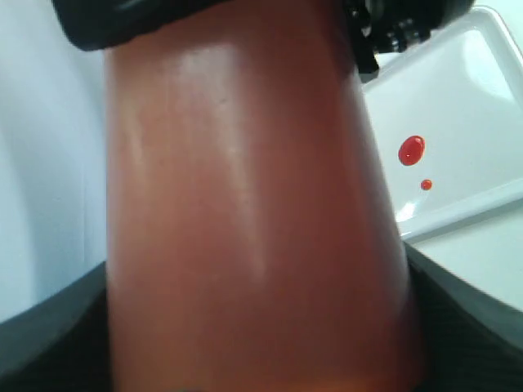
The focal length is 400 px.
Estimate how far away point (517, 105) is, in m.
0.35
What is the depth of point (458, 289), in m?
0.09
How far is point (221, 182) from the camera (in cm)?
7.9
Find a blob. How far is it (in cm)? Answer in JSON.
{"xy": [411, 149], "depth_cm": 41.8}
